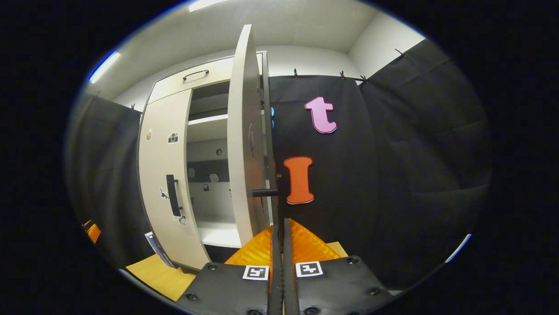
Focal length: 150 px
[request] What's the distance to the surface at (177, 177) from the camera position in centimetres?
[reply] 36.7 centimeters
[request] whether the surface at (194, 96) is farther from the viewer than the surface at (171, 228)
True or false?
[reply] true
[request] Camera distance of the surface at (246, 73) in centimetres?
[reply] 15.1 centimeters
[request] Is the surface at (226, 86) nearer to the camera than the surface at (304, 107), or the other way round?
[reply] the surface at (226, 86)
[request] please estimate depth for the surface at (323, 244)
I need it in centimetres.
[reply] 8.6 centimeters
